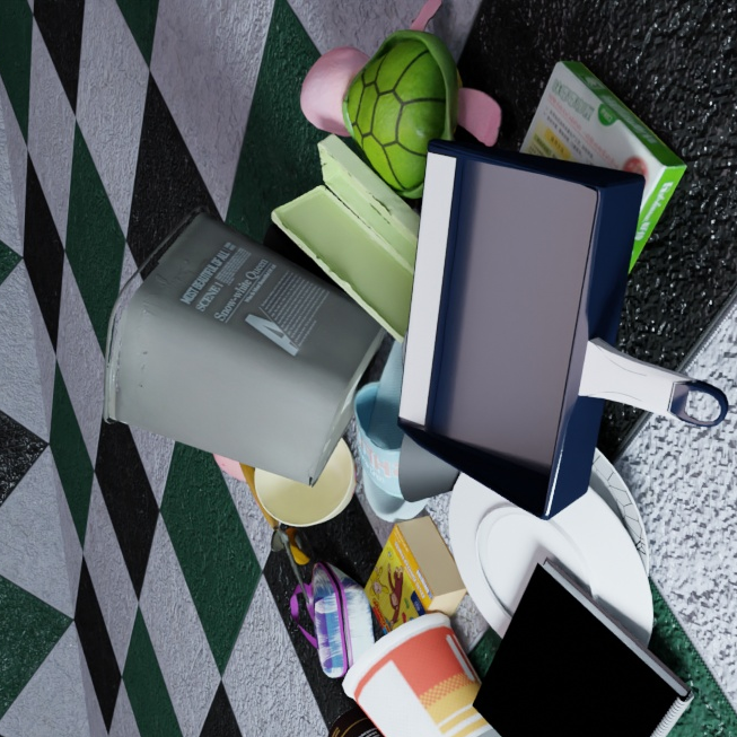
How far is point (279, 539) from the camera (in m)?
1.213
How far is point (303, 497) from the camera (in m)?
1.149
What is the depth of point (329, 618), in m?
1.236
